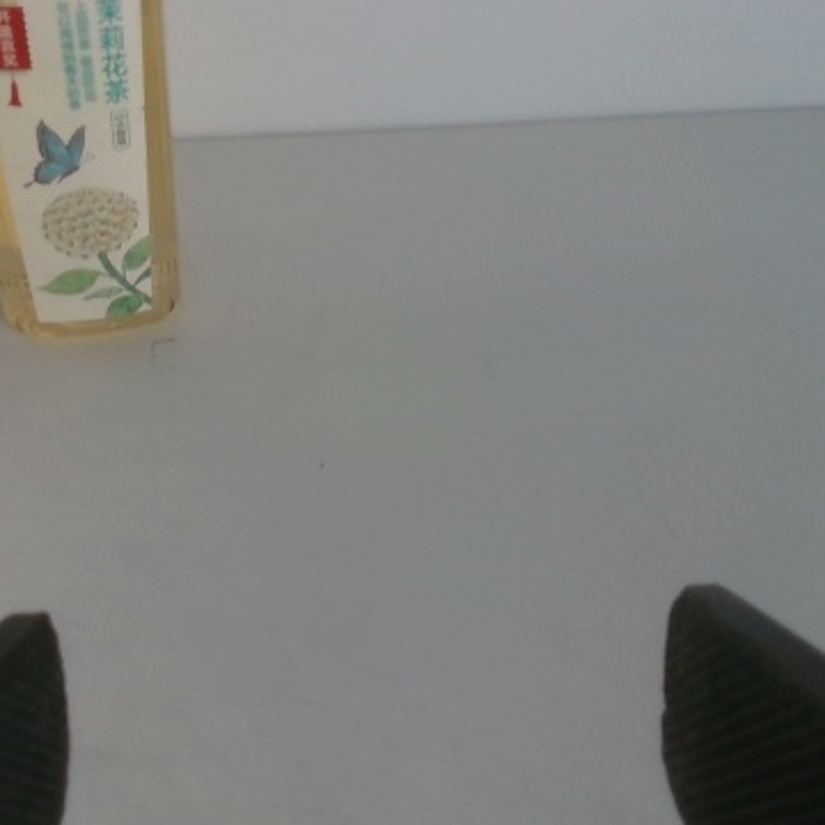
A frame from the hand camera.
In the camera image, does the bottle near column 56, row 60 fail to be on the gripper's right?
yes
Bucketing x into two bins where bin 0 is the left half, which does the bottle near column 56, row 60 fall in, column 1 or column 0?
column 0
